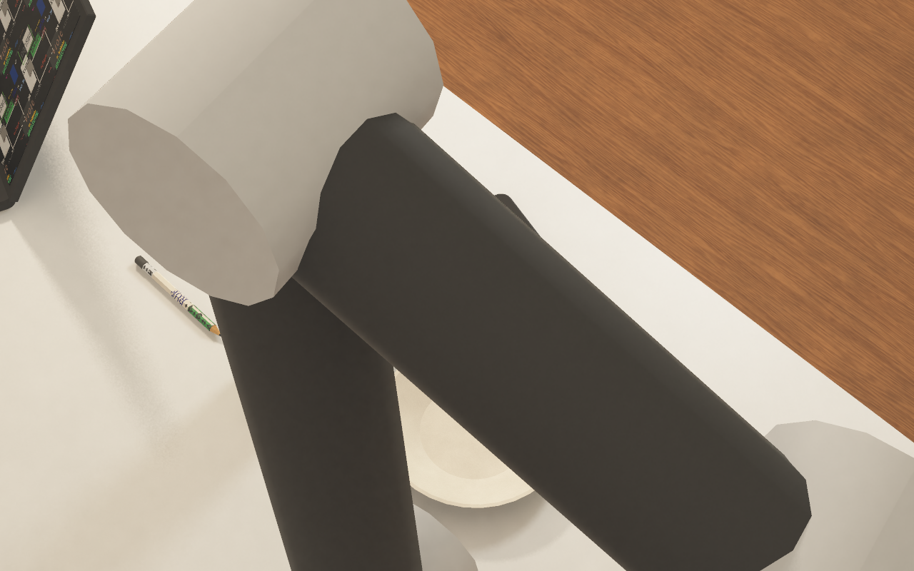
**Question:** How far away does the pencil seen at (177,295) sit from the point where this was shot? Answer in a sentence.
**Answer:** From the viewpoint of this photo, the pencil seen at (177,295) is 129 centimeters away.

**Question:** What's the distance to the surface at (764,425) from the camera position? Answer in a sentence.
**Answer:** The surface at (764,425) appears at a camera distance of 124 centimeters.

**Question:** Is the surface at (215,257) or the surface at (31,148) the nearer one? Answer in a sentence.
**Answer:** When the surface at (215,257) and the surface at (31,148) are compared by distance to the camera, the closer is the surface at (215,257).

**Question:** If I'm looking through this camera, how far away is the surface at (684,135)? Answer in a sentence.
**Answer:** Relative to the camera, the surface at (684,135) sits at a depth of 221 centimeters.

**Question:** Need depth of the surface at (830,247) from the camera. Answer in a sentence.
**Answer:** From the viewpoint of this photo, the surface at (830,247) is 210 centimeters away.

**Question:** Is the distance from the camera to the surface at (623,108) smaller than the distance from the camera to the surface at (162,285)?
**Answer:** No.

